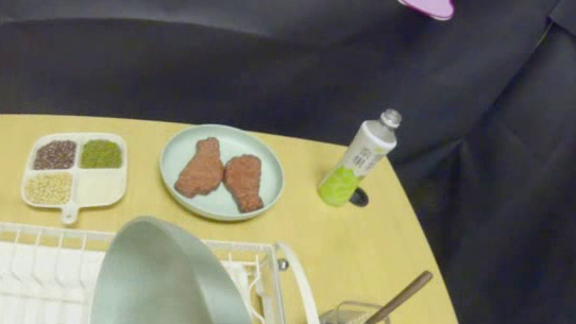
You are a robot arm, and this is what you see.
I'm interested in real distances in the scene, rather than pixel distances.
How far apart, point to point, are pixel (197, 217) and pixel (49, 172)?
24.8 cm.
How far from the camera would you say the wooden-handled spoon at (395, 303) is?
34.0 cm.
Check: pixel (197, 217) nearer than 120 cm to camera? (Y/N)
Y.
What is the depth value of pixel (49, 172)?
42.9 cm.
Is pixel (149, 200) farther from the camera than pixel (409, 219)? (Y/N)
N.
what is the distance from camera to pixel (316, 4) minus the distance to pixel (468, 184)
-35.7 cm.
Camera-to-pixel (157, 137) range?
59.8 cm.
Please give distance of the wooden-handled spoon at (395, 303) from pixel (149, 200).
37.7 cm.
